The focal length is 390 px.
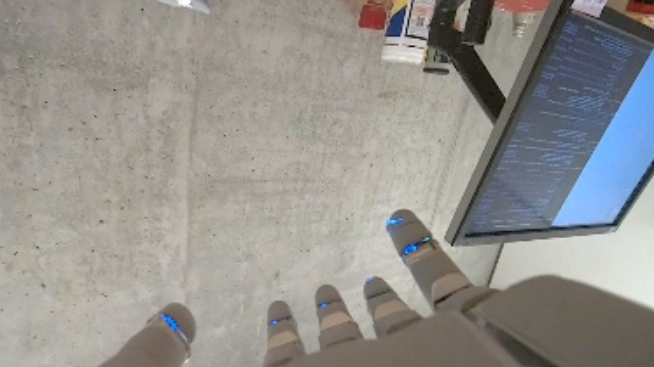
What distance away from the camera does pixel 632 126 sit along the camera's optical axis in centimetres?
88.2

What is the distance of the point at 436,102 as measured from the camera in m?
1.581

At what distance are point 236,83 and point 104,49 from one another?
0.318m

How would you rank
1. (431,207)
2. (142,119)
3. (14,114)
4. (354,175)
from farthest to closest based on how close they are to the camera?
(431,207)
(354,175)
(142,119)
(14,114)

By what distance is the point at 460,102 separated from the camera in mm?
1689

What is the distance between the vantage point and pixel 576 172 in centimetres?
84.0

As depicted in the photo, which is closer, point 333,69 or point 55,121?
point 55,121

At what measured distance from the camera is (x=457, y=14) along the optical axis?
3.068 feet

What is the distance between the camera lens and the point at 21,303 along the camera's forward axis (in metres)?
0.741

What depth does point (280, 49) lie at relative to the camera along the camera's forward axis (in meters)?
1.066

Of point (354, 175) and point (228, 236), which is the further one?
point (354, 175)

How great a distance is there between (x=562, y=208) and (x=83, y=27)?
39.97 inches

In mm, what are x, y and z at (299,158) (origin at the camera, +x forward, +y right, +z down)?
(1194, -89, -65)

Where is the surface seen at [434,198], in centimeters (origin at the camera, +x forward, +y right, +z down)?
(175.5, 44.3, 7.1)

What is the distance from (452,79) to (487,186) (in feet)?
3.253

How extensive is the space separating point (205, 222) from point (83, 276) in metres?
0.329

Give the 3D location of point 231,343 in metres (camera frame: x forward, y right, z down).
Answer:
(1.178, -0.311, 0.479)

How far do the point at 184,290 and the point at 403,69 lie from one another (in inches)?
38.16

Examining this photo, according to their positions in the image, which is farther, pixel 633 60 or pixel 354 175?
pixel 354 175

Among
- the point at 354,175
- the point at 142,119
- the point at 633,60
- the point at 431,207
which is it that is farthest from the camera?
the point at 431,207

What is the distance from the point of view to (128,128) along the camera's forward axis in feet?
2.743

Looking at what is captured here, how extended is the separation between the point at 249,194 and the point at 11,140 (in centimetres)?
57.5

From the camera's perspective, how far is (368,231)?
4.932 feet
